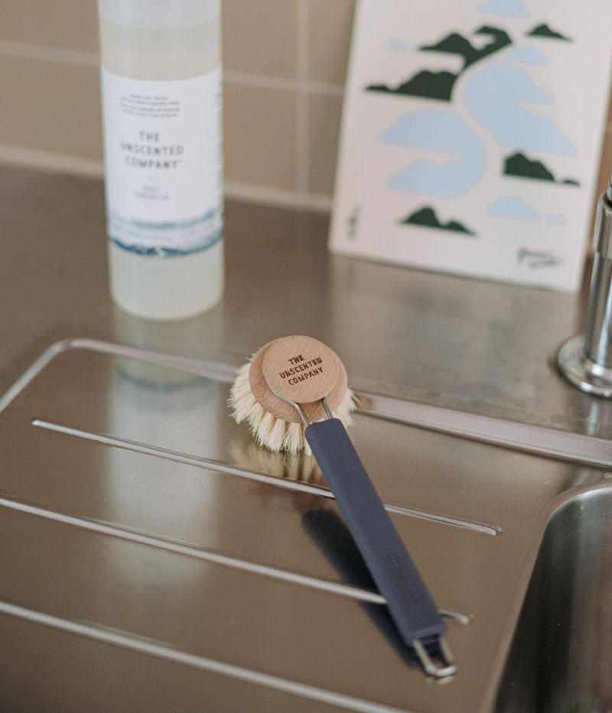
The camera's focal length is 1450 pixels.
Question: What's the actual width across the white bottle label in cm?
Answer: 7.4cm

Question: I'm wondering how far the white bottle label at (164, 162) is from the dish brush at (317, 420). Report lengths in cm.
Answer: 19.7cm

Question: I'd like the real length of the white bottle label, please. Report lengths in cm.
Answer: 11.1cm

